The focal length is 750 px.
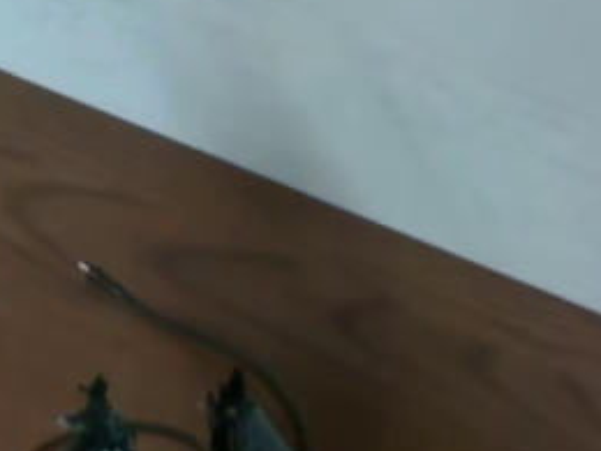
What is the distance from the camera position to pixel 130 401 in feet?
1.457

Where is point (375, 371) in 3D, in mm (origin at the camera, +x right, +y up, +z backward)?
(47, -97, -523)

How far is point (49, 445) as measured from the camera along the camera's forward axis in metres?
0.411

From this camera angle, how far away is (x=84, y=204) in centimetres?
50.9

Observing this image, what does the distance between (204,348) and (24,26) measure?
0.260 metres

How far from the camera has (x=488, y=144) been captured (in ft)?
1.703

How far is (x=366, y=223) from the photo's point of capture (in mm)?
595

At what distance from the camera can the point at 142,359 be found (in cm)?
46.3

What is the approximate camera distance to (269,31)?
0.478 meters

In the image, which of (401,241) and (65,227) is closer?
(65,227)

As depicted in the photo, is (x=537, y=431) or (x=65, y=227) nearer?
(x=65, y=227)

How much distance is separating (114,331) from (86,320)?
19 millimetres

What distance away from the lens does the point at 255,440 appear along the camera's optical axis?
8.1 centimetres

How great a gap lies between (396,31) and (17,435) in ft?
1.064

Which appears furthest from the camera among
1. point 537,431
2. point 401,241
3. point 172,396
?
point 401,241

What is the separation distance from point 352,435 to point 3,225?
0.263 m

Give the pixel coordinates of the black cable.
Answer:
(160, 318)

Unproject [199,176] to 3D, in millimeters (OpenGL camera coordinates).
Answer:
(-77, 37, -562)
